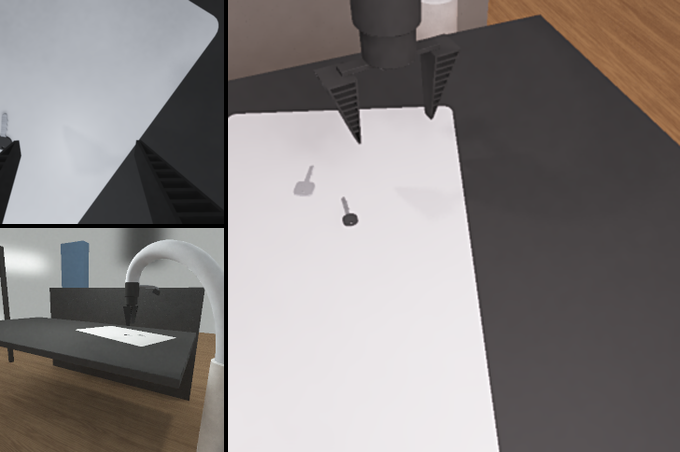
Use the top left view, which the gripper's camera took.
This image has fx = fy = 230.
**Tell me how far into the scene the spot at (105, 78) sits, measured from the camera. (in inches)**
Roughly 9.7 inches from the viewpoint.

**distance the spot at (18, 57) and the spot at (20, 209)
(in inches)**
8.8 inches or so.

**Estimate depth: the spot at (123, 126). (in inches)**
10.9 inches, roughly.

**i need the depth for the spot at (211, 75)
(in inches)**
I'd say 10.2 inches.

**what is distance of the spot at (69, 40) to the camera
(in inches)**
The spot at (69, 40) sits about 8.8 inches away.

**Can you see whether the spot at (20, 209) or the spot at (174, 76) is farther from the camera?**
The spot at (20, 209) is further.

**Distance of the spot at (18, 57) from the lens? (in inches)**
About 8.8 inches from the camera.

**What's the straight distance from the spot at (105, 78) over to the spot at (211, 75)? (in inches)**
About 4.4 inches, straight-line.

